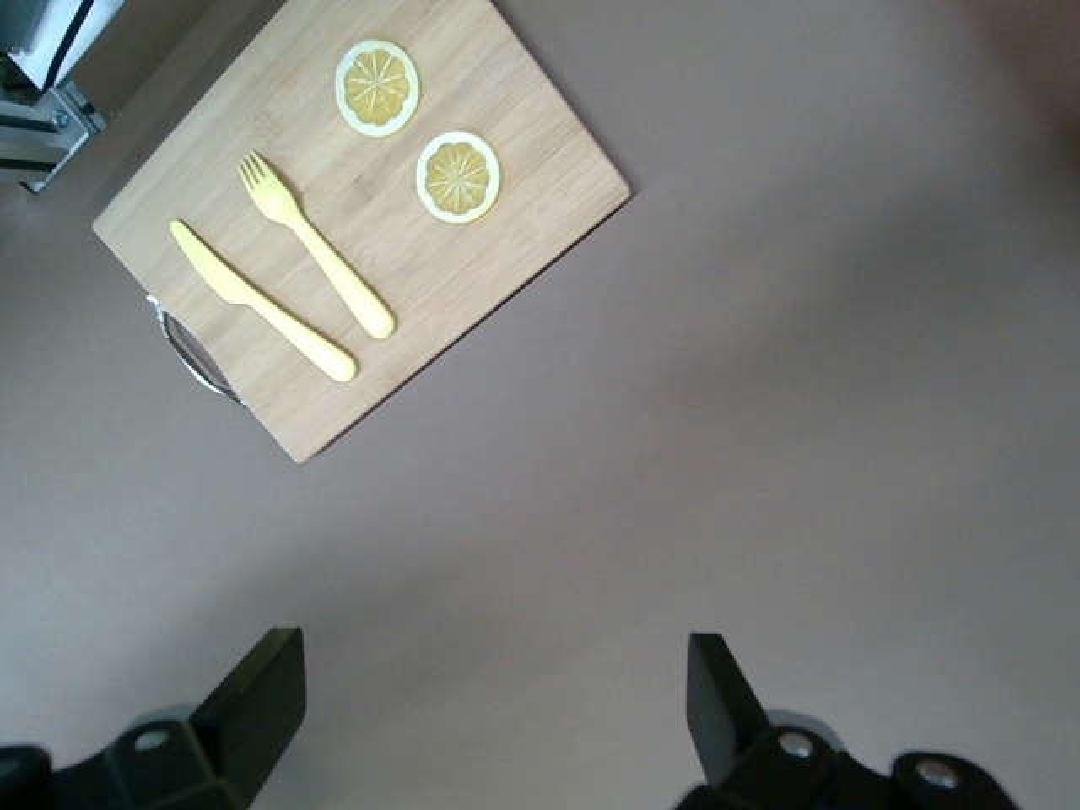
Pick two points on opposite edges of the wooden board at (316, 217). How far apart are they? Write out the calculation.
Real size ~ 32.4 cm
Endpoints: (186, 325), (522, 48)
Apparent size = sqrt((522 - 186)**2 + (325 - 48)**2) = 435 px
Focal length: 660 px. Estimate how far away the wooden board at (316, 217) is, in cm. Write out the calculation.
Distance = focal length * real size / apparent size = 660 * 32.4 / 435 = 49.2 cm
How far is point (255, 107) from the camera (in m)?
0.453
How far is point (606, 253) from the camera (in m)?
0.460
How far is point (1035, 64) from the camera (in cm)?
39.3
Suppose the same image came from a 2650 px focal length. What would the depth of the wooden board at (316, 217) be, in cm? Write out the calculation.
Distance = focal length * real size / apparent size = 2650 * 32.4 / 435 = 197.4 cm
